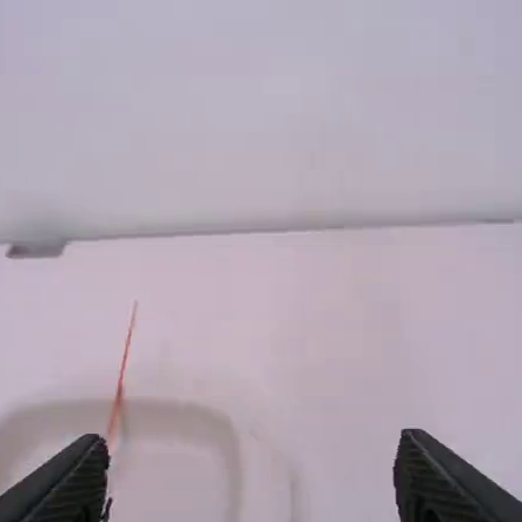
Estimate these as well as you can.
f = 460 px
- For the shallow white dish at <200, 491>, what's the left/right correction for the gripper? Give it in cm. Reply in plain English.
- To be in line with the shallow white dish at <200, 491>, the fingertips should slide 3.6 centimeters left.
- How much do I need to move up or down, in my own frame, to center the gripper on the shallow white dish at <200, 491>? Give it in cm. Reply in plain English.
- Seen from the wrist camera, the shallow white dish at <200, 491> sits off the gripper axis vertically, at 19.0 centimeters down.
- how much further forward from the jaw tips to the shallow white dish at <200, 491>
Give it in cm. Reply in plain English.
- The forward distance from the fingertips along the tool axis to the shallow white dish at <200, 491> is 15.2 centimeters.
